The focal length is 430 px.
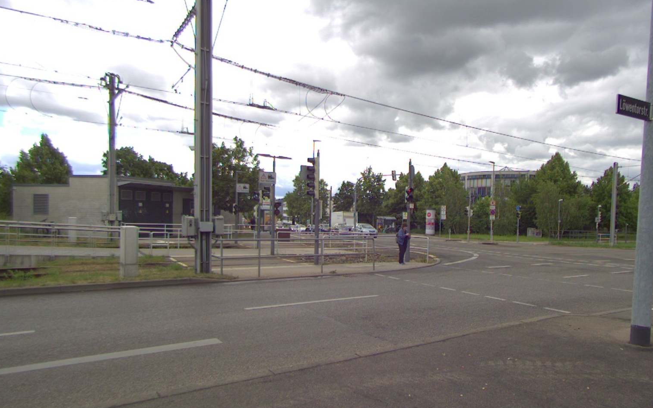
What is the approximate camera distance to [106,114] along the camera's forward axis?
22471 mm

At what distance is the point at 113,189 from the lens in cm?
2702

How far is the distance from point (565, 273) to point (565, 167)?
60.6 m

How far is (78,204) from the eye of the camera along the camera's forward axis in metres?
27.8

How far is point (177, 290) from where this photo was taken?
8762 mm

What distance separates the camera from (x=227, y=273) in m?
10.8

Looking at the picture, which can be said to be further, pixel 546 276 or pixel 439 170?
pixel 439 170

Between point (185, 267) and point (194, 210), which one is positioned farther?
point (185, 267)

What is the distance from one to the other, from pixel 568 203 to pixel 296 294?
59.3 meters

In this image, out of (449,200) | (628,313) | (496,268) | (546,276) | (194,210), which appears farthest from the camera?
(449,200)

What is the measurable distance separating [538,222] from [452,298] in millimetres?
53340

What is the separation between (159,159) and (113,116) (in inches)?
1519

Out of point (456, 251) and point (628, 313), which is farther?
point (456, 251)

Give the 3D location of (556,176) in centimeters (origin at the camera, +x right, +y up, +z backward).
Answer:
(3509, 401, -6436)

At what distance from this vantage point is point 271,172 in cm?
1829

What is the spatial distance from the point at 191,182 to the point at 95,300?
434cm

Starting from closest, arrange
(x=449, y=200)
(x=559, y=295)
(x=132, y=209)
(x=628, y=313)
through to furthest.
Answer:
1. (x=628, y=313)
2. (x=559, y=295)
3. (x=132, y=209)
4. (x=449, y=200)

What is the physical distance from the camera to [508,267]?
14.4m

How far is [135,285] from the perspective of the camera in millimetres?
9333

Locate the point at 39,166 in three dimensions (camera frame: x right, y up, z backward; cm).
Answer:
(-2681, 329, -4070)

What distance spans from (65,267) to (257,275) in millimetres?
5819

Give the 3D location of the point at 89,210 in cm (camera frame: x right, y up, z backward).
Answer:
(-1512, -43, -2755)

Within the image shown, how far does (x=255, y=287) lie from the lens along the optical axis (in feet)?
30.3
